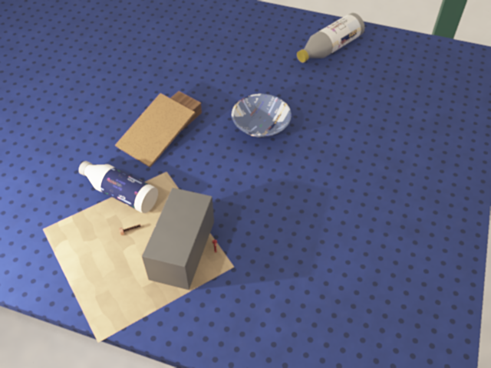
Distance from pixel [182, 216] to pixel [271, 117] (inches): 15.6
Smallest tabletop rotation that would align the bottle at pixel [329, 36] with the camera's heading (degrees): 49
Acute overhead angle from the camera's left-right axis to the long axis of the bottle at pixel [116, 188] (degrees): 30
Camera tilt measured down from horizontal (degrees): 52
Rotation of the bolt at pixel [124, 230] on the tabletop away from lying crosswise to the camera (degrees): 22
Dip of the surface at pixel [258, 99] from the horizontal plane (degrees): 51
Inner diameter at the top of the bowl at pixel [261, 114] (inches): 5.0
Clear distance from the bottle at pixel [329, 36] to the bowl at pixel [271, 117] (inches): 6.6
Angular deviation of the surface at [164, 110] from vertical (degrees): 76
